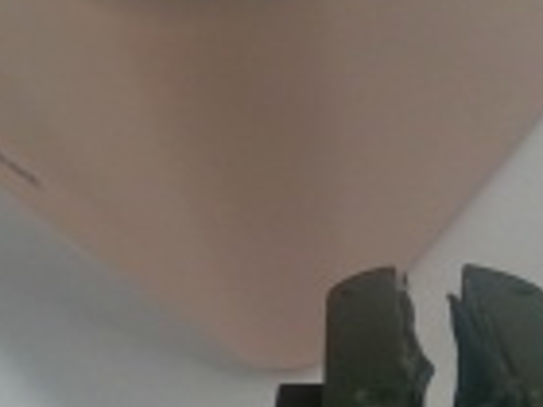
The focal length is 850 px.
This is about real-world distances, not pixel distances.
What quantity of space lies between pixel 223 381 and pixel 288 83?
10.6 centimetres

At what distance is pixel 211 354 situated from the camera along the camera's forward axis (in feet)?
0.733

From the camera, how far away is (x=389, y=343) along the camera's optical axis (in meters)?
0.087

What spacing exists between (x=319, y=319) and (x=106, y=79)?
82mm

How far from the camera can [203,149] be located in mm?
148

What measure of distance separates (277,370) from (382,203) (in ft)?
0.194

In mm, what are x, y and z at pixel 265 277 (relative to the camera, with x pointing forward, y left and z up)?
(180, 1, -16)

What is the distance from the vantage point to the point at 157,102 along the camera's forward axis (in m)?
0.141

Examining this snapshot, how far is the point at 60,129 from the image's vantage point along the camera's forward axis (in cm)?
17.9

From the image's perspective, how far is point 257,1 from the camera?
0.120 meters

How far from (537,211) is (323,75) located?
0.122 m

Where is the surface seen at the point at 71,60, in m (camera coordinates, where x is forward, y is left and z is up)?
(0.148, 0.033, 0.024)

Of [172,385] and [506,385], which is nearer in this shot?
[506,385]

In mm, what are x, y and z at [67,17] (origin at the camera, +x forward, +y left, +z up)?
(135, 30, 28)

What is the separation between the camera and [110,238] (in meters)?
0.216

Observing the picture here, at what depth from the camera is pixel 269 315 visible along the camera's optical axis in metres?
0.193

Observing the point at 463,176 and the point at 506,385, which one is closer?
the point at 506,385

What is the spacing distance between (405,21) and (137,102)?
0.048 metres

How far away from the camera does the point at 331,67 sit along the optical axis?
0.453 feet

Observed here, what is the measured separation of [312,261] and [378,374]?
0.323ft
